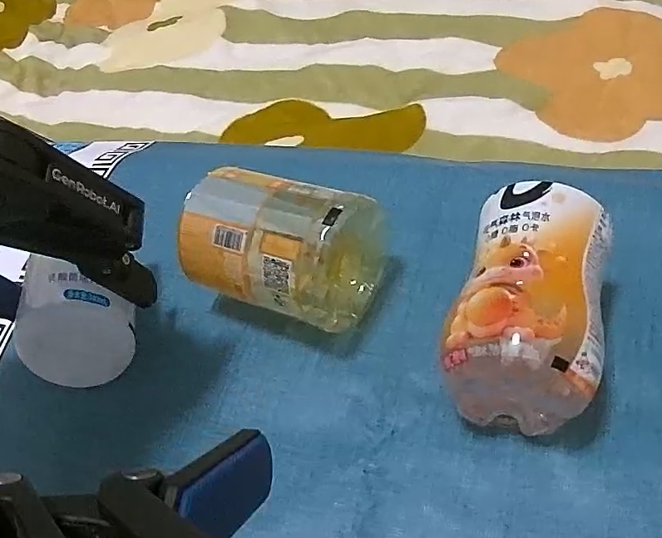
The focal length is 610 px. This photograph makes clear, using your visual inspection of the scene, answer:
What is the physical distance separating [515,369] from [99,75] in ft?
3.056

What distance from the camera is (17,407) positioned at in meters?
0.300

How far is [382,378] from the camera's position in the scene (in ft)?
0.866

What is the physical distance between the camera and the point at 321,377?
272 mm

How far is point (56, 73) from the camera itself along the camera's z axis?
99.4cm

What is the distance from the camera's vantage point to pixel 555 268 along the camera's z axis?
212 mm

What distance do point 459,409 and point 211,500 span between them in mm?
145

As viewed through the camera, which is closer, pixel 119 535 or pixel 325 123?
pixel 119 535

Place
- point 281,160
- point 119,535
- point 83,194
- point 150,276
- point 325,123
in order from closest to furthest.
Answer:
point 119,535 < point 83,194 < point 150,276 < point 281,160 < point 325,123

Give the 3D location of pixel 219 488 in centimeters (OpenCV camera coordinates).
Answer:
(-2.2, 4.0, 10.8)

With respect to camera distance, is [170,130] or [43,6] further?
[43,6]

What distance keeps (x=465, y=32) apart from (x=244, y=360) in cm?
65.3

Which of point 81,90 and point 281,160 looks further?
point 81,90

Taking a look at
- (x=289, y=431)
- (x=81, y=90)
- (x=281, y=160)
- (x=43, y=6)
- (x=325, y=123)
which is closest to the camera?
(x=289, y=431)

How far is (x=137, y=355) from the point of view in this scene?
0.996 feet

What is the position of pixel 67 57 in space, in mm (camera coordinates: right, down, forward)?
(-500, -381, 1026)

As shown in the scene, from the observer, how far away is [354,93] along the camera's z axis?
0.742 metres

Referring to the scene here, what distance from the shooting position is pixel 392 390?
0.848ft

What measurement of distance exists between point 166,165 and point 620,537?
0.345 meters

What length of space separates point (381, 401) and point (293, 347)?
0.168 ft

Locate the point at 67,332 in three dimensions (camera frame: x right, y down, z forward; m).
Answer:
(-0.120, 0.027, 0.261)

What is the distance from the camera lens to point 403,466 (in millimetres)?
235

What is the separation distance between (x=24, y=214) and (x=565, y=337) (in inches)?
8.01
